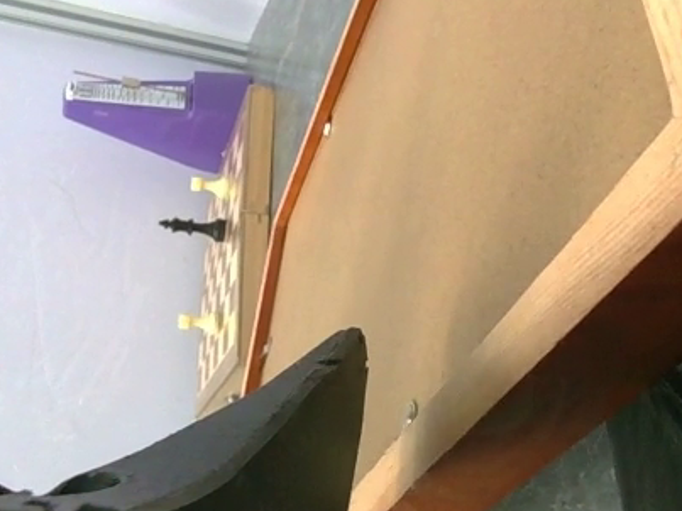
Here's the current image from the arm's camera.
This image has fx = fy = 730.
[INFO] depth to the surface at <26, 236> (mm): 967
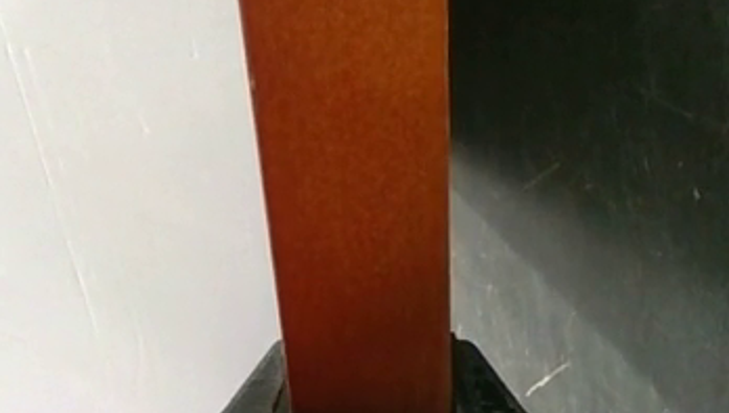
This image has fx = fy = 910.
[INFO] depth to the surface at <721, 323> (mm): 263
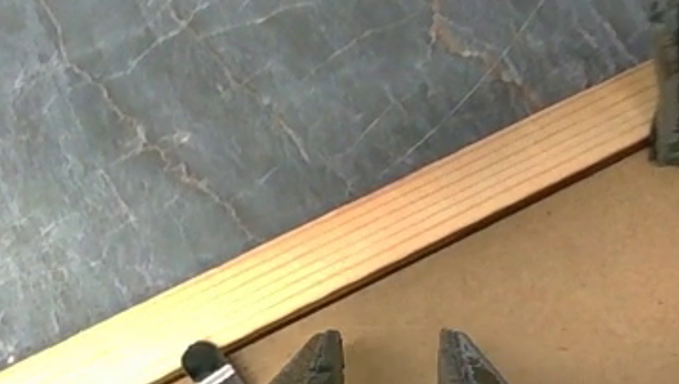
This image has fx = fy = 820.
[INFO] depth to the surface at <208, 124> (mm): 179
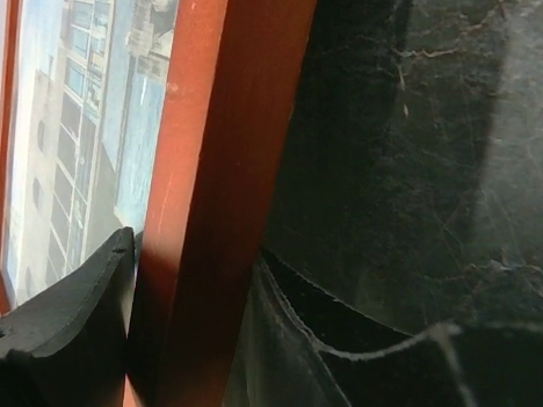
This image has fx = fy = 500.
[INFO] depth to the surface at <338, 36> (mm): 134
